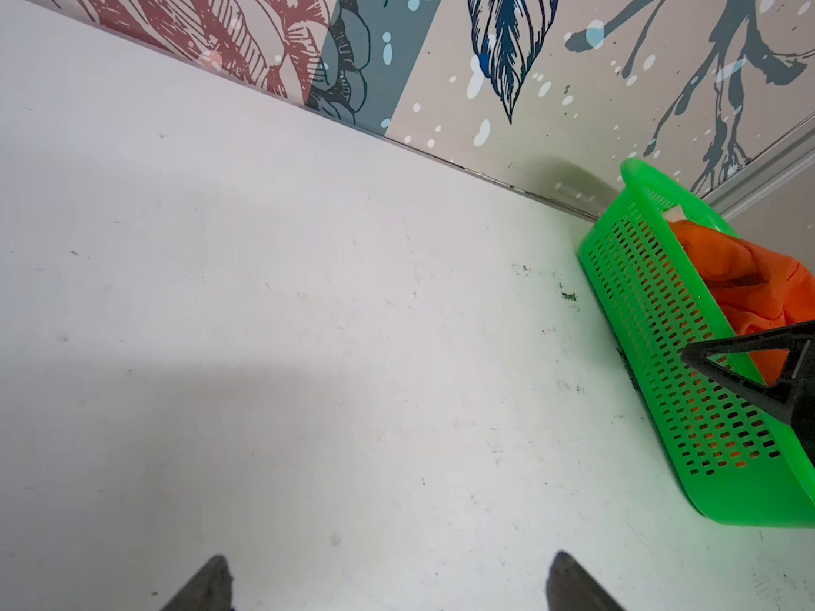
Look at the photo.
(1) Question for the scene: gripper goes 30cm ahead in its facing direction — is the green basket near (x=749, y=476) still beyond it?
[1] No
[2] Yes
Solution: 1
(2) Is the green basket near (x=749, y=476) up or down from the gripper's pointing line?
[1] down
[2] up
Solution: 1
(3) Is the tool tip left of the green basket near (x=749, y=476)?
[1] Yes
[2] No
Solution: 1
